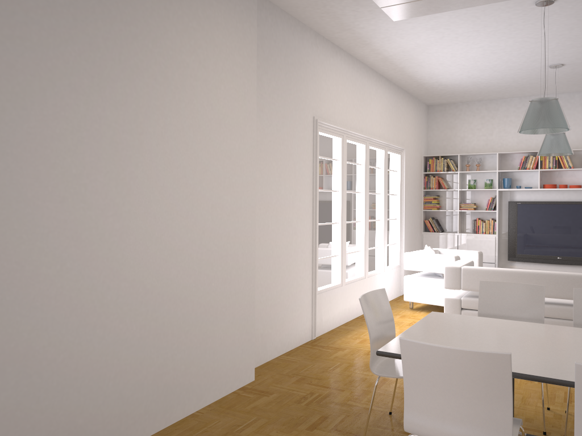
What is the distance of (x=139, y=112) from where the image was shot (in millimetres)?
3210

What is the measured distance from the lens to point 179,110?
11.6 ft

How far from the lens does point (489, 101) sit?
938 centimetres

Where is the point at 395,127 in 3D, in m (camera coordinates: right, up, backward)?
(1.70, 1.30, -8.19)

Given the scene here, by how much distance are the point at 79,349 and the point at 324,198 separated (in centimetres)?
370

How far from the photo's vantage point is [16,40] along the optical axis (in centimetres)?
251

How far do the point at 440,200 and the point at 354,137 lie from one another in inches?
147

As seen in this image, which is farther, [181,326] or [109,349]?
[181,326]

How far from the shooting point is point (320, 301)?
5.88m

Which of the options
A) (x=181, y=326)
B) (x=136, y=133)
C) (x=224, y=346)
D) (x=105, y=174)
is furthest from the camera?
(x=224, y=346)

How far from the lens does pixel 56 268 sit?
107 inches

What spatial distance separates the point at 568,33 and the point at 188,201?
15.9ft

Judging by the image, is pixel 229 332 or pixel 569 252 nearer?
pixel 229 332

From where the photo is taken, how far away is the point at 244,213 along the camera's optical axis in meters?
4.22

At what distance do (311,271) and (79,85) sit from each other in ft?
11.4

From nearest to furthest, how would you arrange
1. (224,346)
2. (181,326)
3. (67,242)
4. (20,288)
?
(20,288) → (67,242) → (181,326) → (224,346)

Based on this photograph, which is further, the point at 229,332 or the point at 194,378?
the point at 229,332

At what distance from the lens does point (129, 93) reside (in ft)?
10.3

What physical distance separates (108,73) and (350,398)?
9.69ft

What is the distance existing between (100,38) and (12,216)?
3.79ft

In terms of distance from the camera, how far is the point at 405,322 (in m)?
6.56

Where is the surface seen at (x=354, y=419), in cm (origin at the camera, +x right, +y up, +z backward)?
(45, -151, -360)

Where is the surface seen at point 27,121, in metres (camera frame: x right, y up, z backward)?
(-1.34, 0.44, -2.56)
